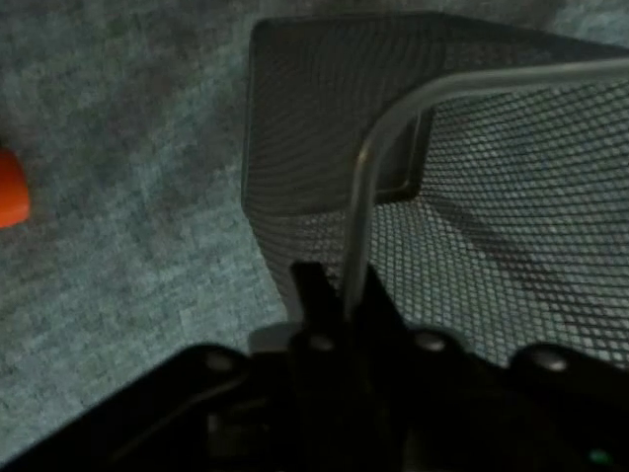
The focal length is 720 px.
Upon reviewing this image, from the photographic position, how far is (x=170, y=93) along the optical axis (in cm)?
28.0

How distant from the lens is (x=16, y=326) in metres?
0.29

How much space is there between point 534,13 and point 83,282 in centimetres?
22.5

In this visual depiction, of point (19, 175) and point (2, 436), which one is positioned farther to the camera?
point (2, 436)

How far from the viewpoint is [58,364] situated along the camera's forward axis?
31.9 centimetres

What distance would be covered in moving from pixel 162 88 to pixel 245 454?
0.610ft

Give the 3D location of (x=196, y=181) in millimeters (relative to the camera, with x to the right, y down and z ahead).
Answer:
(-51, -24, 307)

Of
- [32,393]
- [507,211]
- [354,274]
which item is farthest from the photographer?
[32,393]

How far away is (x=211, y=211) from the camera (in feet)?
1.05

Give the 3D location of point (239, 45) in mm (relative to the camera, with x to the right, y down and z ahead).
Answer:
(-30, -75, 283)

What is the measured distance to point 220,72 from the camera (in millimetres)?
285

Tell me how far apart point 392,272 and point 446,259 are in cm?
1.9

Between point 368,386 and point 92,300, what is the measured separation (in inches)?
8.91

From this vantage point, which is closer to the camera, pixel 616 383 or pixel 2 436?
pixel 616 383

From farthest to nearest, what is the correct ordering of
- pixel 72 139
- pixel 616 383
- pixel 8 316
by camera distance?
pixel 8 316 > pixel 72 139 > pixel 616 383

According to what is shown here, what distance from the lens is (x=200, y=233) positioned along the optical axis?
0.32m

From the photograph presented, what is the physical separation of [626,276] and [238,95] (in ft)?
0.52

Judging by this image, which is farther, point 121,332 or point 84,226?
point 121,332

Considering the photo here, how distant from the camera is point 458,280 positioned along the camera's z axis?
241 mm

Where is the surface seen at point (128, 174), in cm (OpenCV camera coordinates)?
(-7.6, -2.5, 28.8)

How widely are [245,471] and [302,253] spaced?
0.09 m

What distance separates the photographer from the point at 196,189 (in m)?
0.31

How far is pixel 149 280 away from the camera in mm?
323
